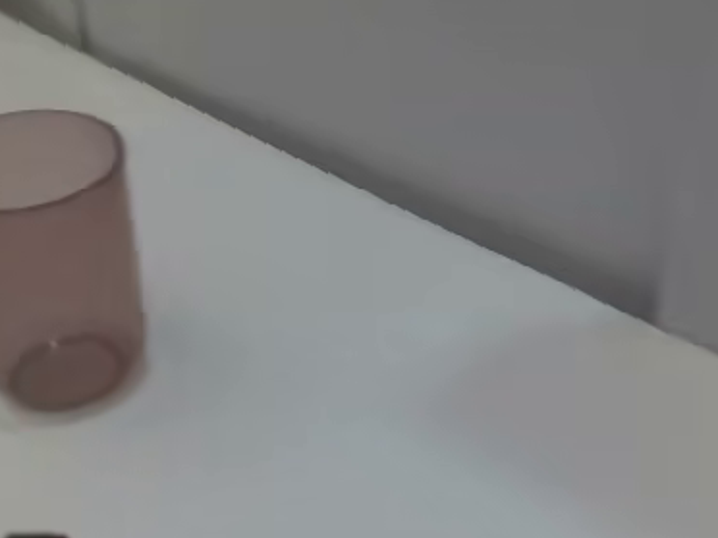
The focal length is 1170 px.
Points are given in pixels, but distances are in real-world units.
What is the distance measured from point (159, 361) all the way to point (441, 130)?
0.564 ft

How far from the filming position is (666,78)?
1.443 ft

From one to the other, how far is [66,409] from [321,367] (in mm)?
93

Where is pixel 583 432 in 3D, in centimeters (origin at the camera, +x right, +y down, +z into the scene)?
(8.3, 6.1, 42.7)

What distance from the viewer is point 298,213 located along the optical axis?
0.54 metres

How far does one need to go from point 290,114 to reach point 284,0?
0.06 metres

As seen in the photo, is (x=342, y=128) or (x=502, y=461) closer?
(x=502, y=461)

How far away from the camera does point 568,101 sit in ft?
1.57

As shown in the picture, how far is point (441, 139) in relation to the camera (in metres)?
0.54

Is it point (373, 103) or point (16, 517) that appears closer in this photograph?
point (16, 517)

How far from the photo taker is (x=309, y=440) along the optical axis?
422 mm

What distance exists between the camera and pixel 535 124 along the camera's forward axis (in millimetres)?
496

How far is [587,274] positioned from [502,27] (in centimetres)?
11.1

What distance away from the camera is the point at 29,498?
40.2 cm

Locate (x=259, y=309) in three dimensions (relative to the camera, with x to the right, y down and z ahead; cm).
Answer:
(-4.0, 1.6, 48.1)

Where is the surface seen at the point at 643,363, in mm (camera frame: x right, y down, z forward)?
(112, 37, 458)

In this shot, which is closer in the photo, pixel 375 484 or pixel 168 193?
pixel 375 484

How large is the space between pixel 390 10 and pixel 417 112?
0.05 metres

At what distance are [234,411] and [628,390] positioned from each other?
149mm

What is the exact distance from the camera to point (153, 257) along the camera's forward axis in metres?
0.51

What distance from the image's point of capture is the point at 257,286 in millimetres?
493
